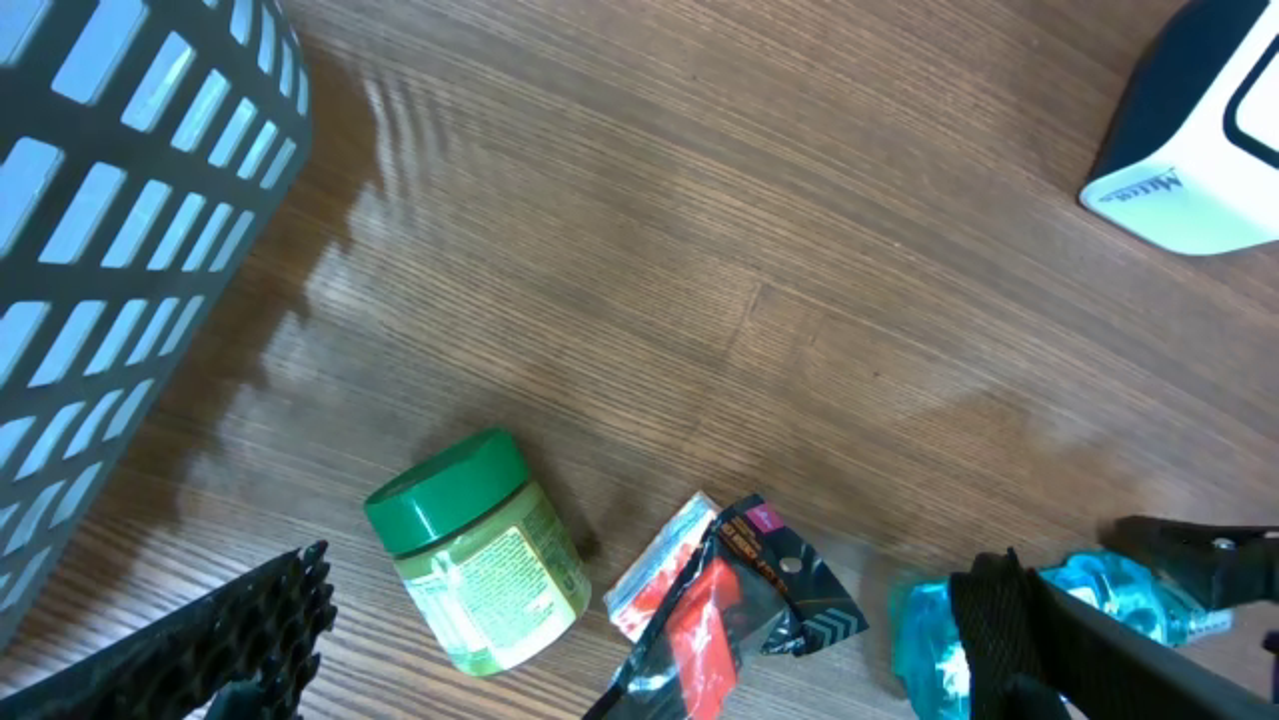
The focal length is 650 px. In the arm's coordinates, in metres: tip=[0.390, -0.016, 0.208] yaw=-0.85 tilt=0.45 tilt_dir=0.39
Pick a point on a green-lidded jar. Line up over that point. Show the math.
Green-lidded jar: at (468, 529)
Going straight down, the gripper lands at: (567, 415)
Gap right in the picture ~ -0.039 m
Gap up in the picture ~ -0.035 m
Picture right, in the arm's axes = (cos(yaw), sin(yaw)) = (cos(-0.85), sin(-0.85)) = (0.660, -0.751)
Picture up, in the arm's axes = (-sin(yaw), cos(yaw)) = (0.751, 0.660)
Move = gap right * picture right + gap up * picture up = -0.039 * (0.660, -0.751) + (-0.035) * (0.751, 0.660) = (-0.052, 0.006) m
New position = tip + move = (0.390, -0.016) + (-0.052, 0.006) = (0.338, -0.010) m
Length of the move = sqrt((-0.052)**2 + 0.006**2) = 0.052 m
Lined up already (within 0.02 m)? 0.052 >= 0.02, so no
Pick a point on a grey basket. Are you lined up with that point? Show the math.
Grey basket: at (156, 113)
Going straight down, the gripper lands at: (567, 415)
Gap right in the picture ~ -0.106 m
Gap up in the picture ~ 0.090 m
Picture right, in the arm's axes = (cos(yaw), sin(yaw)) = (cos(-0.85), sin(-0.85)) = (0.660, -0.751)
Picture up, in the arm's axes = (-sin(yaw), cos(yaw)) = (0.751, 0.660)
Move = gap right * picture right + gap up * picture up = -0.106 * (0.660, -0.751) + 0.090 * (0.751, 0.660) = (-0.002, 0.139) m
New position = tip + move = (0.390, -0.016) + (-0.002, 0.139) = (0.388, 0.123) m
Length of the move = sqrt((-0.002)**2 + 0.139**2) = 0.139 m
Lined up (within 0.02 m)? 0.139 >= 0.02, so no
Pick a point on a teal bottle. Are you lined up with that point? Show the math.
Teal bottle: at (1100, 577)
Going straight down, the gripper lands at: (567, 415)
Gap right in the picture ~ 0.254 m
Gap up in the picture ~ -0.074 m
Picture right, in the arm's axes = (cos(yaw), sin(yaw)) = (cos(-0.85), sin(-0.85)) = (0.660, -0.751)
Picture up, in the arm's axes = (-sin(yaw), cos(yaw)) = (0.751, 0.660)
Move = gap right * picture right + gap up * picture up = 0.254 * (0.660, -0.751) + (-0.074) * (0.751, 0.660) = (0.112, -0.240) m
New position = tip + move = (0.390, -0.016) + (0.112, -0.240) = (0.502, -0.256) m
Length of the move = sqrt(0.112**2 + (-0.240)**2) = 0.265 m
Lined up (within 0.02 m)? 0.265 >= 0.02, so no
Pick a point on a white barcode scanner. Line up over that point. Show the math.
White barcode scanner: at (1184, 183)
Going straight down, the gripper lands at: (567, 415)
Gap right in the picture ~ 0.284 m
Gap up in the picture ~ 0.114 m
Picture right, in the arm's axes = (cos(yaw), sin(yaw)) = (cos(-0.85), sin(-0.85)) = (0.660, -0.751)
Picture up, in the arm's axes = (-sin(yaw), cos(yaw)) = (0.751, 0.660)
Move = gap right * picture right + gap up * picture up = 0.284 * (0.660, -0.751) + 0.114 * (0.751, 0.660) = (0.273, -0.138) m
New position = tip + move = (0.390, -0.016) + (0.273, -0.138) = (0.663, -0.154) m
Length of the move = sqrt(0.273**2 + (-0.138)**2) = 0.306 m
Lined up already (within 0.02 m)? 0.306 >= 0.02, so no
